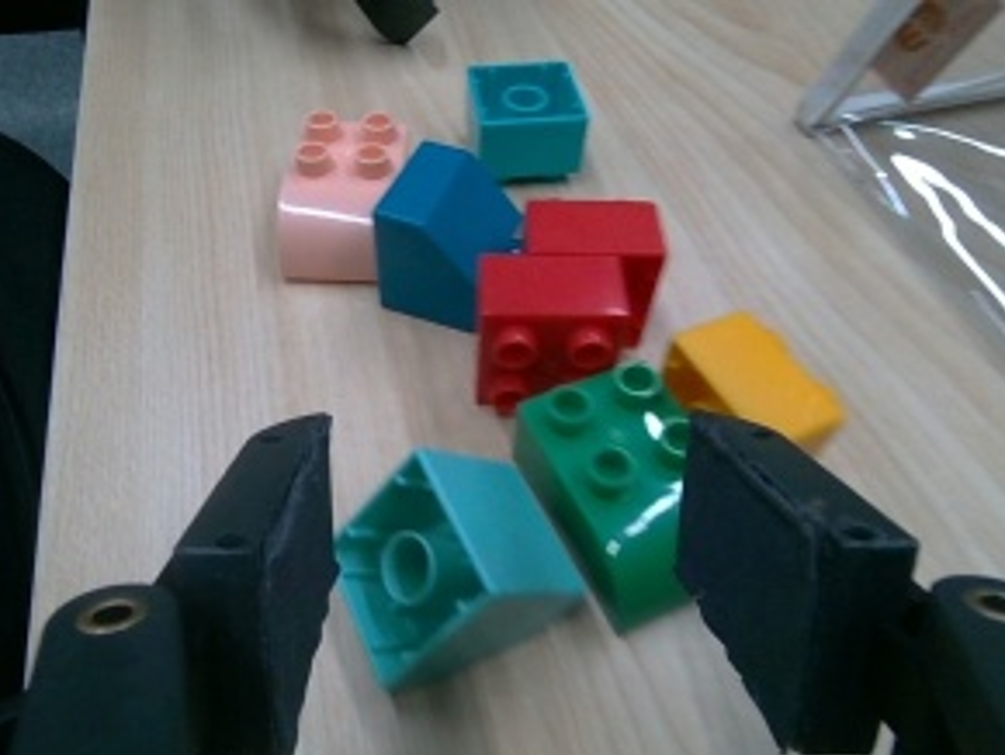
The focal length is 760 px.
the light turquoise sloped brick at (459,562) how wide
In cm, please. No need to be exact. Use a full sentence.
=> The width across the light turquoise sloped brick at (459,562) works out to 4 centimeters.
What would you say the width of the teal square brick at (528,116) is in cm? No need to be exact. Use a full sentence.
=> The physical width of the teal square brick at (528,116) comes out to 3 centimeters.
Depth estimate for the light turquoise sloped brick at (459,562), please. In cm, please. No need to be exact. Use a full sentence.
=> The range from the camera to the light turquoise sloped brick at (459,562) is 13 centimeters.
Order the blue sloped brick at (445,230) and the small orange wedge by distance to the camera: which is closest? Use a full sentence.
=> For the blue sloped brick at (445,230) versus the small orange wedge, closer to the camera is the small orange wedge.
What's the as-the-crow-flies distance from the teal square brick at (528,116) to the pink brick at (334,195) in cm? No need to be exact. Use a full sentence.
=> Taking depth into account, the teal square brick at (528,116) and the pink brick at (334,195) are 6 centimeters apart.
What's the depth of the green brick at (615,469) in this frame in cm? No need to be exact. Use a full sentence.
=> The depth of the green brick at (615,469) is 15 centimeters.
How far is the teal square brick at (528,116) from where the picture was taken in cm? No need to be exact. Use a full sentence.
=> Seen from the camera, the teal square brick at (528,116) lies at a depth of 22 centimeters.
